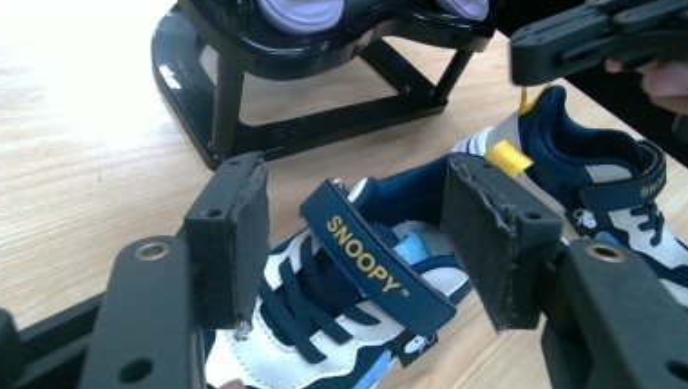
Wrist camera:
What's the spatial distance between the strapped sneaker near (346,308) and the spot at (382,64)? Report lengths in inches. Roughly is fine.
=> 13 inches
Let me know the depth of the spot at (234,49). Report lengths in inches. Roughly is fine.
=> 8 inches
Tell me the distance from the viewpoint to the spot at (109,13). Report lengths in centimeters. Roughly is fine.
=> 36 centimeters
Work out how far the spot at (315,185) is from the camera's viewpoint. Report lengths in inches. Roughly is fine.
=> 12 inches
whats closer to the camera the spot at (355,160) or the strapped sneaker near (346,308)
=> the strapped sneaker near (346,308)
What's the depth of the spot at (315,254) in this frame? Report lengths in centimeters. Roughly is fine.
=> 18 centimeters
